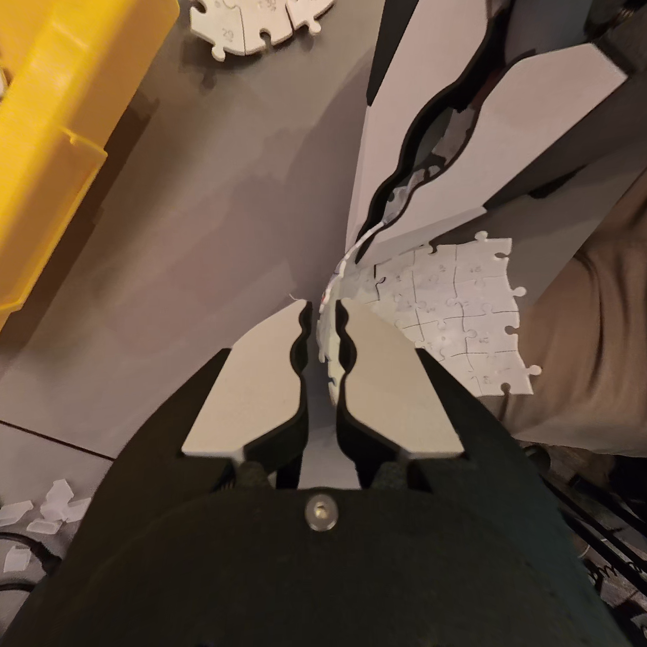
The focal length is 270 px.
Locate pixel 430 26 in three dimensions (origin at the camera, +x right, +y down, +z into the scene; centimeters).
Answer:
(3.4, -9.4, 8.6)

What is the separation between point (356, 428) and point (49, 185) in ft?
0.443

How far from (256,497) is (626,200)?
0.423 m

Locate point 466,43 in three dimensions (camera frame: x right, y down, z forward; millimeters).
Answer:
(44, -86, 83)

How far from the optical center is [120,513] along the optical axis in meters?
0.052

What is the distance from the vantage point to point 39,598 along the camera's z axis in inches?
7.12

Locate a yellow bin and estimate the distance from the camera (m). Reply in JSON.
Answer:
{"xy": [52, 140], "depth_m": 0.090}

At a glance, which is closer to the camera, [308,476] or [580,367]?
[308,476]

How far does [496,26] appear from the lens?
83 mm

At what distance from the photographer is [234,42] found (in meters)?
0.127

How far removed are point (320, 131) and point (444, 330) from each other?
0.451 ft

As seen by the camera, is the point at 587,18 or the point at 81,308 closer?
the point at 587,18

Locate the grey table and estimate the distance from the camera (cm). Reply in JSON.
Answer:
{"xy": [210, 227], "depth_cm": 15.2}

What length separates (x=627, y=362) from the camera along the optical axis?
0.271 metres

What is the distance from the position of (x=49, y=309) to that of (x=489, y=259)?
0.806ft

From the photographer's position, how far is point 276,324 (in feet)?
0.347

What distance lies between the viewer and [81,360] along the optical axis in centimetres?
15.6

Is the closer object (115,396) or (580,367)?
(115,396)

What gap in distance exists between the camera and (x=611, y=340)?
0.274 m
